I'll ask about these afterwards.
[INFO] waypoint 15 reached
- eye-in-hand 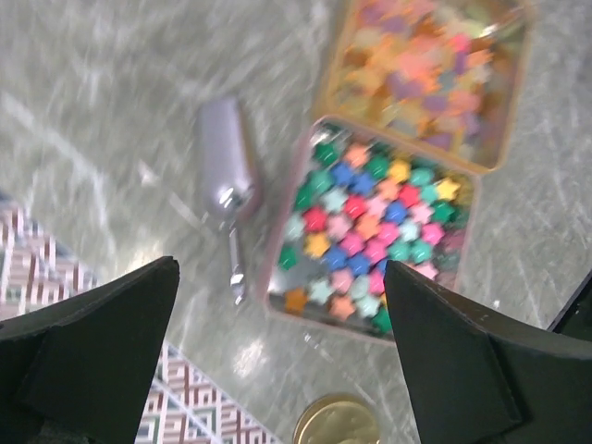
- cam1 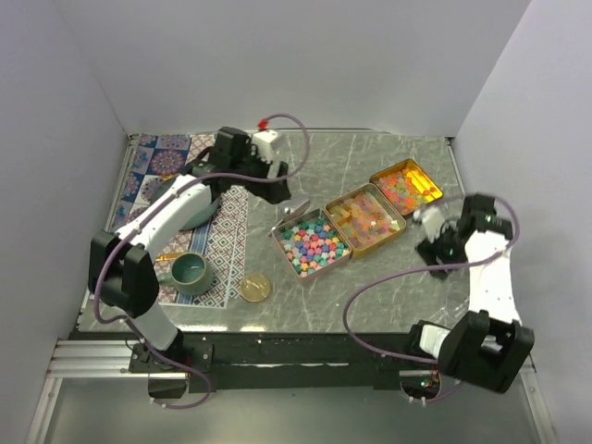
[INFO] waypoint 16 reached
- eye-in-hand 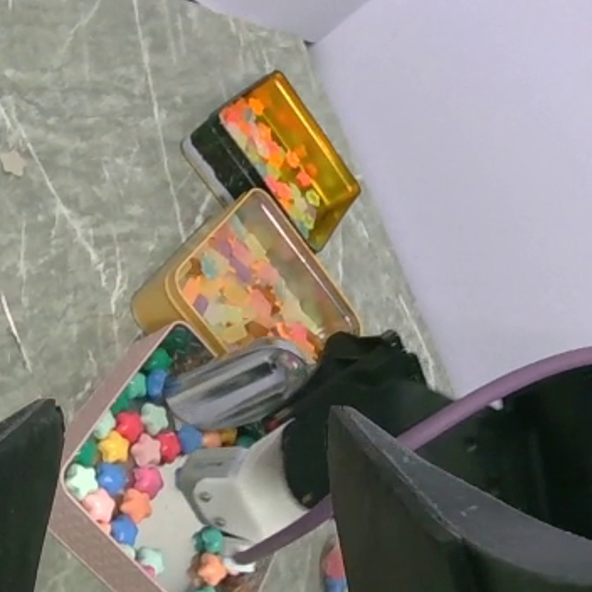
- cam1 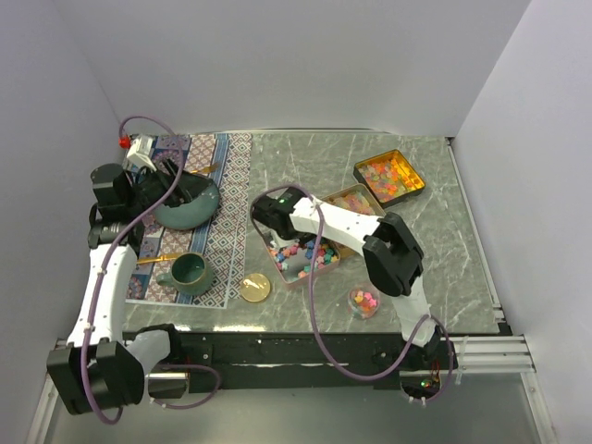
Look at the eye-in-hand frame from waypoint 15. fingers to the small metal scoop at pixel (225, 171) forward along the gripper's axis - 147 millimeters.
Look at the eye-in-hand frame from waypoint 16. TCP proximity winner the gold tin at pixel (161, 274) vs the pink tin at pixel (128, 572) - The pink tin.
